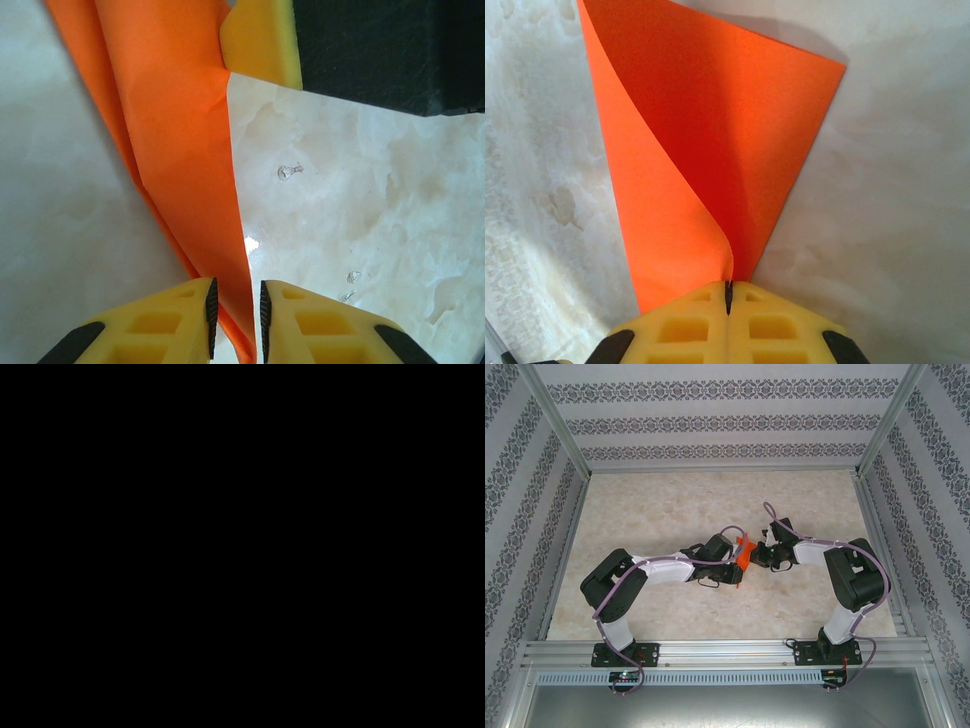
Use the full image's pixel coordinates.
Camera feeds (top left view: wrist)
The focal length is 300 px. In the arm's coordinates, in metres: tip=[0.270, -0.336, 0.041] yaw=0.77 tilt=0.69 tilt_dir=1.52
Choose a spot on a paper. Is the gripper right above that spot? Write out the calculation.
Paper: pixel (174, 136)
Spot straight below the gripper: (216, 279)
Error right in the image ~ -0.016 m
Error up in the image ~ 0.050 m
Image right, in the arm's axes = (cos(yaw), sin(yaw)) = (cos(0.77), sin(0.77)) = (0.718, 0.696)
Image up, in the arm's axes = (-sin(yaw), cos(yaw)) = (-0.696, 0.718)
Move = error right * image right + error up * image up = -0.016 * (0.718, 0.696) + 0.050 * (-0.696, 0.718) = (-0.046, 0.025) m
Target = tip + move = (0.270, -0.336) + (-0.046, 0.025) = (0.224, -0.311) m
Length of the move = sqrt((-0.046)**2 + 0.025**2) = 0.052 m
Lined up (within 0.02 m)? 0.052 >= 0.02, so no
